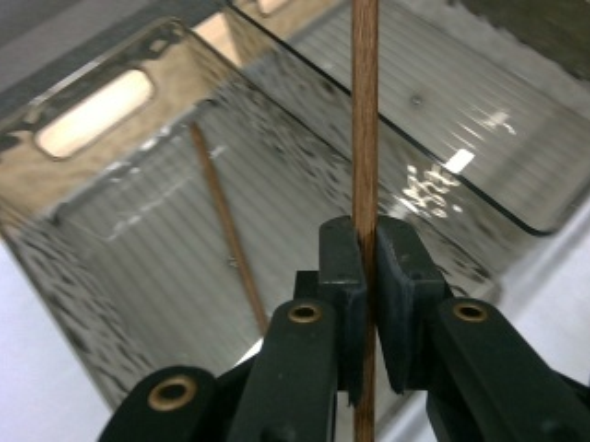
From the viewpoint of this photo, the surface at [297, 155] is 25.8 centimetres away.
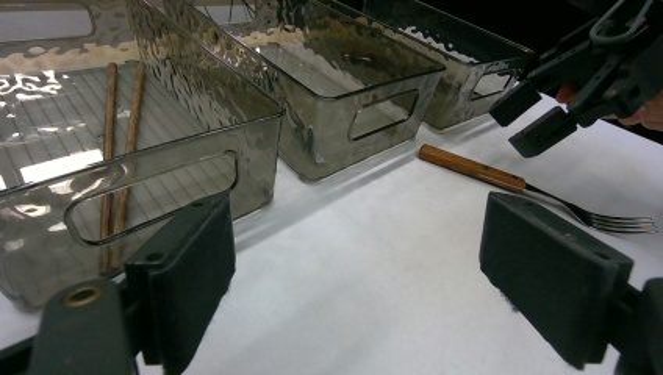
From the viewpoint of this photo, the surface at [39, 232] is 14.0 centimetres away.
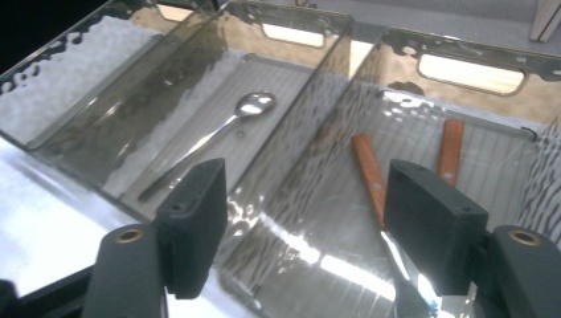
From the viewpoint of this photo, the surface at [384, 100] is 31.4 centimetres away.
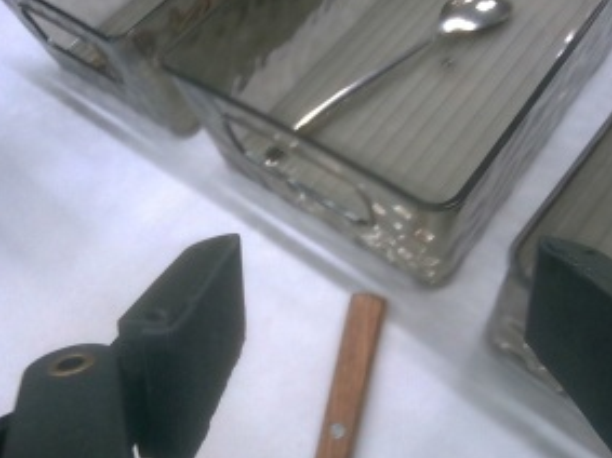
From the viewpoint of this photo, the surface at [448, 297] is 21.5 centimetres away.
